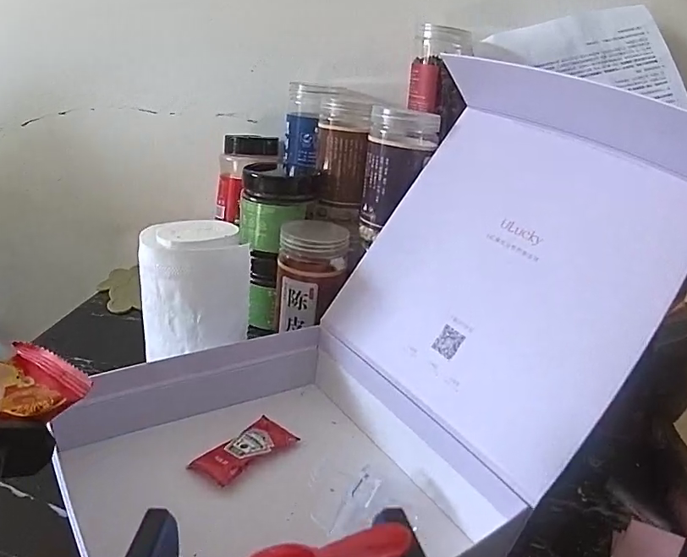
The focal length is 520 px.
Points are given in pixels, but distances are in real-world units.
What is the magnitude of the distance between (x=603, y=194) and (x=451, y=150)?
13.5cm

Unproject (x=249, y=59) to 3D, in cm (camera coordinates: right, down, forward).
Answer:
(-9.8, -25.5, 55.4)

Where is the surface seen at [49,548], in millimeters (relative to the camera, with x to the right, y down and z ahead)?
(-171, 153, 238)

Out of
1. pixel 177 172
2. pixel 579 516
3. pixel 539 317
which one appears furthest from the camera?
pixel 177 172

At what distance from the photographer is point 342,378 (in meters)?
0.395

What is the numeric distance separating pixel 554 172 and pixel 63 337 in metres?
0.453

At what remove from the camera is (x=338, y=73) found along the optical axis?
0.541 meters

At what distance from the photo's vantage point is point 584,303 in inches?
11.34

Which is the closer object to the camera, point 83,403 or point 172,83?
point 83,403

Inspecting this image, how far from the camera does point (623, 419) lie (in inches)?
15.97

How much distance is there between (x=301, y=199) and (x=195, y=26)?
279mm

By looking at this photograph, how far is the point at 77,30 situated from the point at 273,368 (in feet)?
1.739

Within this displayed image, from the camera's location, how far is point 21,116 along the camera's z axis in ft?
2.055

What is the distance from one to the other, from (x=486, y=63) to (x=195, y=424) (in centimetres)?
34.4

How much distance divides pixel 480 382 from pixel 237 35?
0.464 metres

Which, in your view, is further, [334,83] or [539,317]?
[334,83]

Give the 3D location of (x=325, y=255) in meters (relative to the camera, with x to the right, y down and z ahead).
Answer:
(-0.015, -0.019, 0.426)

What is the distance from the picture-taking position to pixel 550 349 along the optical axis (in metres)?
0.289

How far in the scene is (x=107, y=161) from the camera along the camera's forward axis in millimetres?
628

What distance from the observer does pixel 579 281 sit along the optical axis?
295 mm

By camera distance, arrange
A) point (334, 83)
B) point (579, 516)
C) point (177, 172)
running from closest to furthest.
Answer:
point (579, 516) → point (334, 83) → point (177, 172)

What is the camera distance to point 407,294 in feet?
1.220

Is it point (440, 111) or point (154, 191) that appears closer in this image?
point (440, 111)
